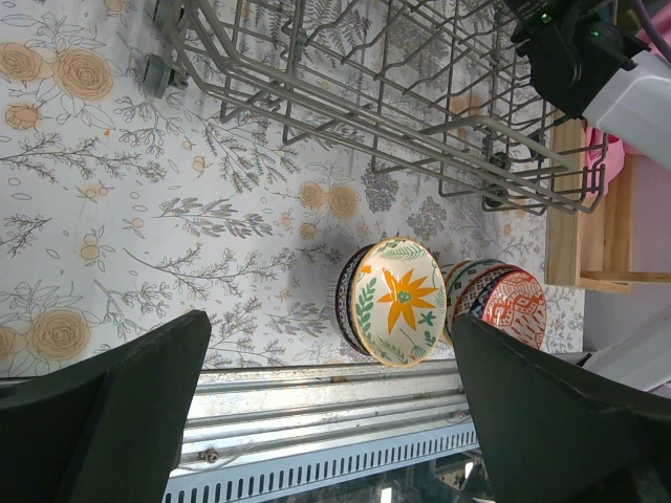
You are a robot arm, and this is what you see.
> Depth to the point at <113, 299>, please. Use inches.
around 12.9 inches
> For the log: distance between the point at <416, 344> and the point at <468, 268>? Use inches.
around 4.6 inches
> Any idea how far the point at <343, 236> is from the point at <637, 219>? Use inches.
around 27.6 inches
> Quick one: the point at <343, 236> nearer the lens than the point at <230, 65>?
no
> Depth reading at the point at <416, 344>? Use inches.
around 16.1 inches
